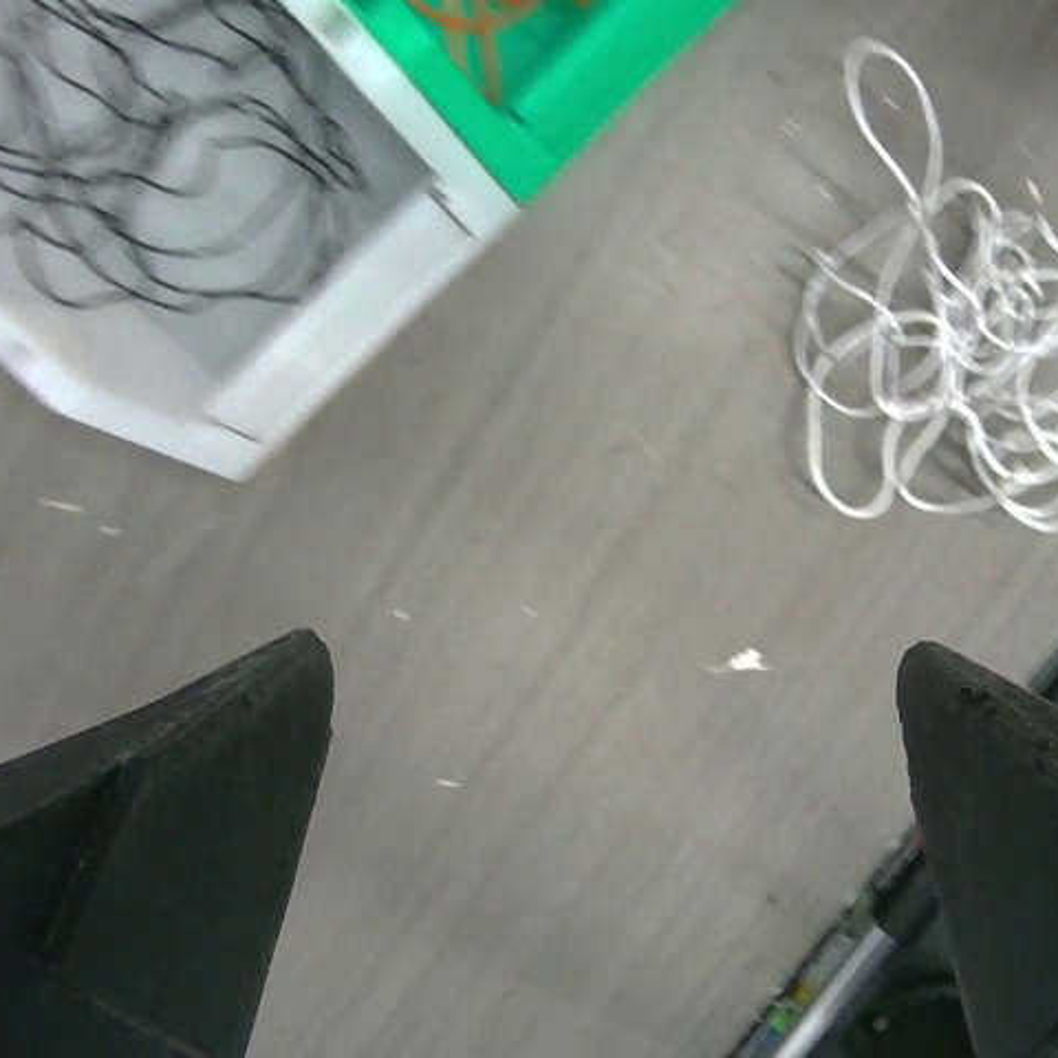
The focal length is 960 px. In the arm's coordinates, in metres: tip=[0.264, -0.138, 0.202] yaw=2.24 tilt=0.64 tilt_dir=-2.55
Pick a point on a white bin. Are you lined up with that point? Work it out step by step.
White bin: pixel (208, 384)
Spot straight below the gripper: (586, 459)
Gap right in the image: about -0.117 m
Gap up in the image: about 0.028 m
Image right, in the arm's axes = (cos(yaw), sin(yaw)) = (cos(2.24), sin(2.24)) = (-0.620, 0.784)
Image up, in the arm's axes = (-sin(yaw), cos(yaw)) = (-0.784, -0.620)
Move = gap right * image right + gap up * image up = -0.117 * (-0.620, 0.784) + 0.028 * (-0.784, -0.620) = (0.051, -0.109) m
Target = tip + move = (0.264, -0.138) + (0.051, -0.109) = (0.315, -0.247) m
Distance to move = sqrt(0.051^2 + (-0.109)^2) = 0.120 m
Lined up (within 0.02 m)? 0.120 >= 0.02, so no
